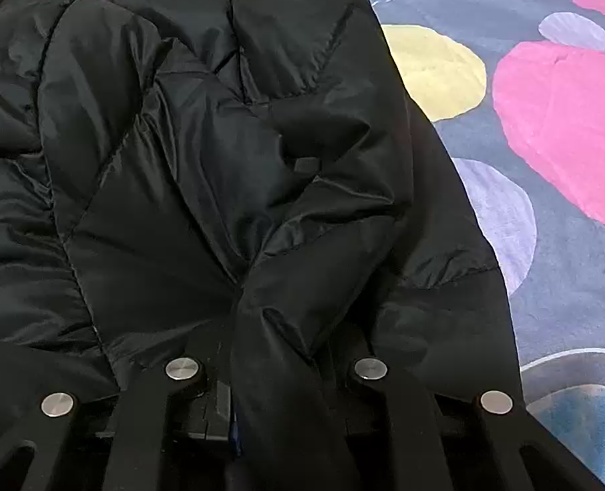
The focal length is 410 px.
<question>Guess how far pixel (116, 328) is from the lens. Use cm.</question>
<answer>12.6 cm</answer>
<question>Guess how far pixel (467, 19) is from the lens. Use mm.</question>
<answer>251 mm</answer>
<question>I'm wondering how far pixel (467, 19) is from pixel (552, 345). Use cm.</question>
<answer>24.1 cm</answer>
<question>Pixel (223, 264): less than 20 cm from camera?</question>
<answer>Yes</answer>
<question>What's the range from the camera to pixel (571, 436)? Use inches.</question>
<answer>4.1 in</answer>
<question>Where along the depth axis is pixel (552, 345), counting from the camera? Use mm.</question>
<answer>123 mm</answer>
